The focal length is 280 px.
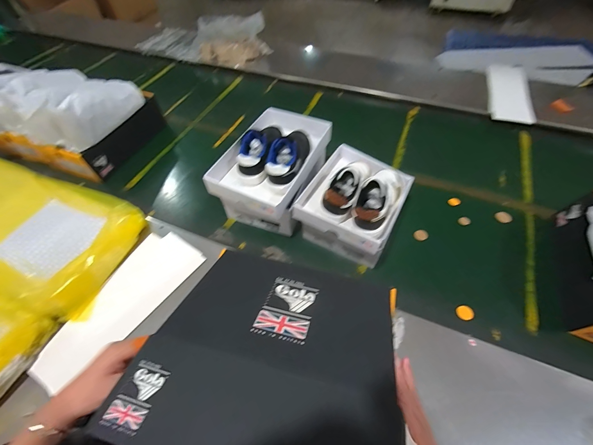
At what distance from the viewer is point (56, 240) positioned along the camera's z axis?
65.8 centimetres

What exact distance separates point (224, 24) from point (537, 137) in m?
1.265

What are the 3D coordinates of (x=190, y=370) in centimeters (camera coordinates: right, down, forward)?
(-12.2, 17.1, 31.8)

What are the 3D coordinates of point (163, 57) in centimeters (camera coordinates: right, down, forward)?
(-61.7, -76.6, 128.4)

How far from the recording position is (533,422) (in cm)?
43.9

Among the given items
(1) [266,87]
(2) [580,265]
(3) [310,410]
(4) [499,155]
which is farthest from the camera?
(1) [266,87]

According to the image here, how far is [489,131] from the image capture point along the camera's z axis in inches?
34.52

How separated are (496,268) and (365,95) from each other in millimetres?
735

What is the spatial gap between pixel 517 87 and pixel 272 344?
1.233 m

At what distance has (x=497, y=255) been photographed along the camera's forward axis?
2.129 ft

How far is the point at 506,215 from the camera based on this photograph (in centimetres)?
69.5

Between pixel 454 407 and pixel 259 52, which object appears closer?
pixel 454 407

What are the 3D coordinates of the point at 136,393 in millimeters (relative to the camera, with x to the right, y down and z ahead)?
(-173, 185, 298)

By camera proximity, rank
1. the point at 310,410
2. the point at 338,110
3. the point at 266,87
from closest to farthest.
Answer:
1. the point at 310,410
2. the point at 338,110
3. the point at 266,87

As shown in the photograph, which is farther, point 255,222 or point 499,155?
point 499,155

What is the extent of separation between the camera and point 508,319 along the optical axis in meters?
0.566

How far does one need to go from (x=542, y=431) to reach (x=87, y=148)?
1.175m

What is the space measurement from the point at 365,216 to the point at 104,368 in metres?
0.467

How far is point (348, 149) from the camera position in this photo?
68.2 cm

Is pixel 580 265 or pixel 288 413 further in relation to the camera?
pixel 580 265

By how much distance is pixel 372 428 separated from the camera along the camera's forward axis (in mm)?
266

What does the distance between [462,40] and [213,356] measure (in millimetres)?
1926

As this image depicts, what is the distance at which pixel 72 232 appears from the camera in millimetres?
665
